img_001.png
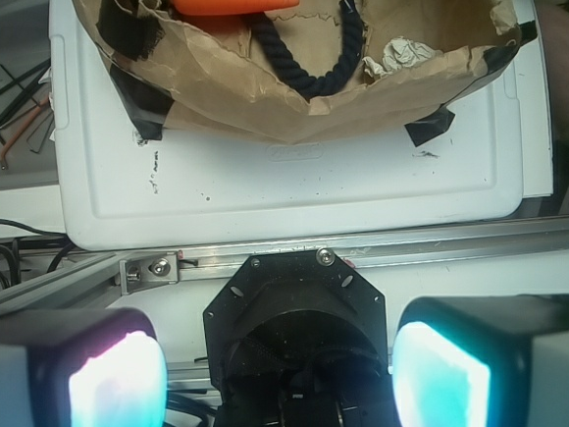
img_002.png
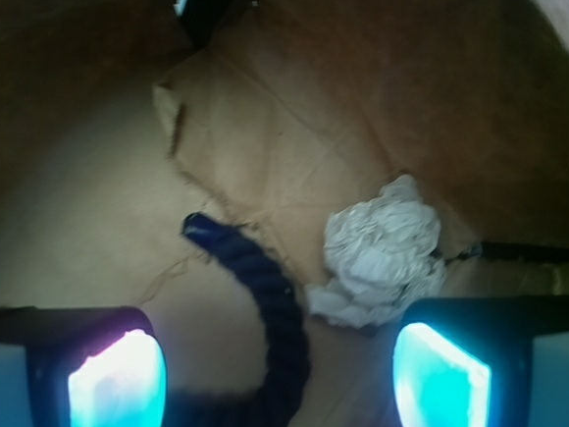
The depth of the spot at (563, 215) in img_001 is 30.7 centimetres.
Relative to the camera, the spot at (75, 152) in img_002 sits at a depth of 12.9 centimetres.
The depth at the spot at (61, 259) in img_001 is 31.7 centimetres.
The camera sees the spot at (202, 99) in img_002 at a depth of 13.7 centimetres.
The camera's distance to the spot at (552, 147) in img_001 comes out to 30.5 centimetres.
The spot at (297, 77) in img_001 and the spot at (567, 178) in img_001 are 28.2 centimetres apart.
